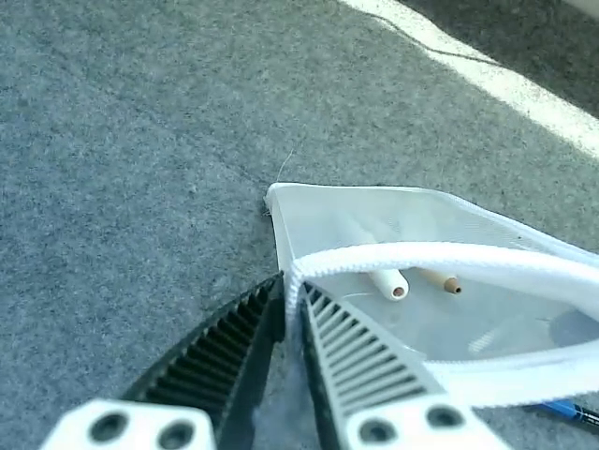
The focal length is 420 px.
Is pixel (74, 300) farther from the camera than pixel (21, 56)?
no
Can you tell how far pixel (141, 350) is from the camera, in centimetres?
The z-distance from the camera to pixel (141, 350) is 29.0 centimetres.
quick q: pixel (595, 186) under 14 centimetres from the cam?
no
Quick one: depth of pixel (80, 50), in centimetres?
From the look of it, pixel (80, 50) is 35.1 centimetres from the camera.
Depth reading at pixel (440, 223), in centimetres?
From the look of it, pixel (440, 223) is 31.4 centimetres from the camera.
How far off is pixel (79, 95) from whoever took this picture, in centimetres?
Pixel (79, 95) is at a depth of 34.0 centimetres.
